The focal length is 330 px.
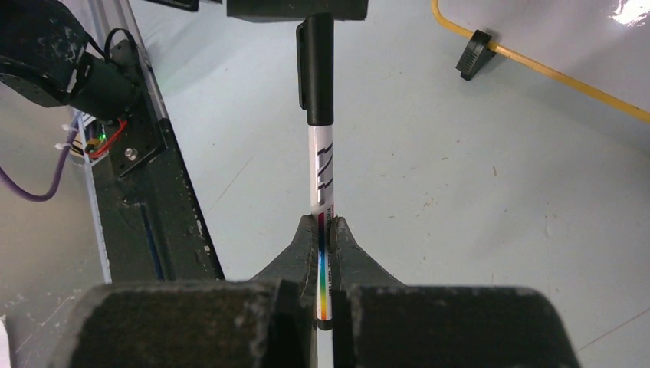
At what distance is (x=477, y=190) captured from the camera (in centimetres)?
24.8

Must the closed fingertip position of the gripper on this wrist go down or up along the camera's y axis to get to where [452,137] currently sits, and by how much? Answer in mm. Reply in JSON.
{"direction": "up", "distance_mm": 56}

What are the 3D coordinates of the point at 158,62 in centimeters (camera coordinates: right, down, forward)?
(-21.8, -15.9, 42.1)

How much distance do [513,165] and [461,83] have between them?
8.2 centimetres

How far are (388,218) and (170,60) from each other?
1.123ft

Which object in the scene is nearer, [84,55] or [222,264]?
[222,264]

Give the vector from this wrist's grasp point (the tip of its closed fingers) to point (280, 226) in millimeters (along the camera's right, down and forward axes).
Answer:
(-42, 20, 148)

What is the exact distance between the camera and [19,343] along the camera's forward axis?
1.207 feet

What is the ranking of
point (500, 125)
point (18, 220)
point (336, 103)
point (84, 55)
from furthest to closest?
point (18, 220) → point (84, 55) → point (336, 103) → point (500, 125)

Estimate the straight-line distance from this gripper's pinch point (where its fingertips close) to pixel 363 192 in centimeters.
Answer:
13.4

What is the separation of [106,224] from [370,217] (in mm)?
302

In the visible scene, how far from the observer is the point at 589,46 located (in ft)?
0.691

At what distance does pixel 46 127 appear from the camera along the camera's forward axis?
468mm

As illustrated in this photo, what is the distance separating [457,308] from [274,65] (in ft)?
1.171

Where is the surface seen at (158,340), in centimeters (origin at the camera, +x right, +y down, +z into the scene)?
(-1.6, 1.5, 3.1)

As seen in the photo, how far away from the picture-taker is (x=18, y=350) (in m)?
0.365

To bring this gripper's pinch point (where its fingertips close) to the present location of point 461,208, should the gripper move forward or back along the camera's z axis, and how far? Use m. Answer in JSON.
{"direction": "forward", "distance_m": 0.099}

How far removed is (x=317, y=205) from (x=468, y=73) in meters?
0.199

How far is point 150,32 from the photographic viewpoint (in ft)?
1.466

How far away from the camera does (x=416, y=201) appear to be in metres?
0.262

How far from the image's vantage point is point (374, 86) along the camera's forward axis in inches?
11.96

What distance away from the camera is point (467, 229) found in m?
0.243

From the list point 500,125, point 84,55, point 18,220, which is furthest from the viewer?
point 18,220

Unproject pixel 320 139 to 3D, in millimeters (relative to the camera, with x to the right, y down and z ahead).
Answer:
(-3, -18, 125)

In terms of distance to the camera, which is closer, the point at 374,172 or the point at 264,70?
the point at 374,172

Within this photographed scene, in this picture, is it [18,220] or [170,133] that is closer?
[170,133]

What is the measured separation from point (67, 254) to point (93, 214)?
55 millimetres
